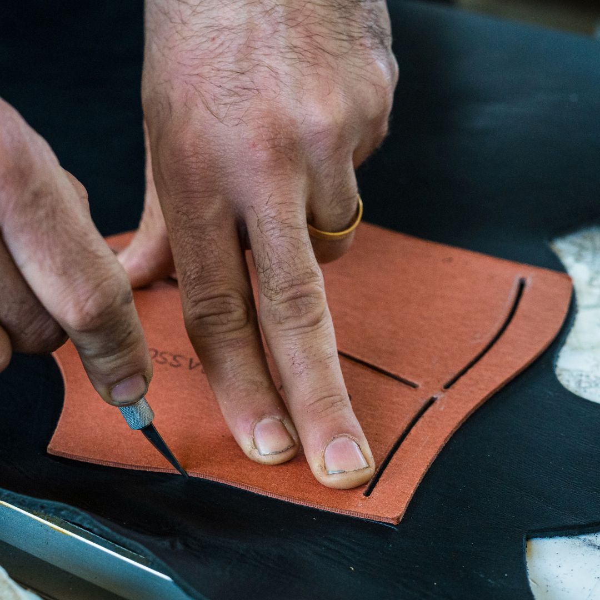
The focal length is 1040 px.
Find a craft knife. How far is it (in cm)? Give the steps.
Position in the image: (146, 427)
Opposite edges: (129, 404), (185, 476)
Apparent span = sqrt((185 - 129)^2 + (476 - 404)^2) = 91 px
Physical span ≈ 2.5 cm
Distance from the camera = focal length * physical span / apparent span = 1040 * 2.5 / 91 = 28.6 cm
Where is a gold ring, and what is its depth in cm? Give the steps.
Position in the image: (337, 233)
Opposite edges: (316, 239), (361, 215)
Apparent span = sqrt((361 - 316)^2 + (239 - 215)^2) = 51 px
Physical span ≈ 1.7 cm
Distance from the camera = focal length * physical span / apparent span = 1040 * 1.7 / 51 = 34.7 cm
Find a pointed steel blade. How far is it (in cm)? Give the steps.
Position in the image: (161, 446)
Opposite edges: (145, 426), (186, 476)
Apparent span = sqrt((186 - 145)^2 + (476 - 426)^2) = 65 px
Physical span ≈ 1.8 cm
Distance from the camera = focal length * physical span / apparent span = 1040 * 1.8 / 65 = 28.8 cm
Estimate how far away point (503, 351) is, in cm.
34.3
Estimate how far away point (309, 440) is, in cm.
29.3
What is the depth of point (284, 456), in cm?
29.7
